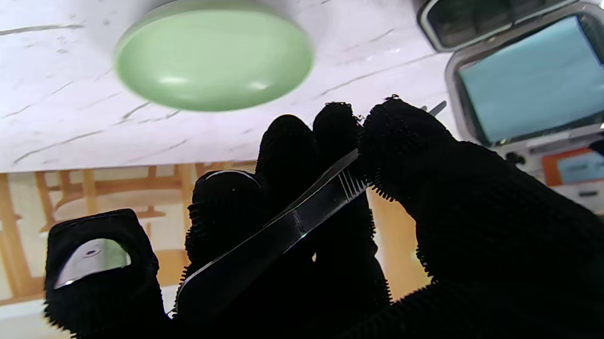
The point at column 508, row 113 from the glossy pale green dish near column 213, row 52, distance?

16.4cm

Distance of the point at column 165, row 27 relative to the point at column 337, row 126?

9.0cm

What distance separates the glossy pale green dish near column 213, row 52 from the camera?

15.7cm

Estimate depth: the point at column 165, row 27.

13.1cm

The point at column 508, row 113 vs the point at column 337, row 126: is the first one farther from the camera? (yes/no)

yes

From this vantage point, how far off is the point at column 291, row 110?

26.7cm

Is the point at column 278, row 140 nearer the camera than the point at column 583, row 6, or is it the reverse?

the point at column 278, row 140

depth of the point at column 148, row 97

16.8cm

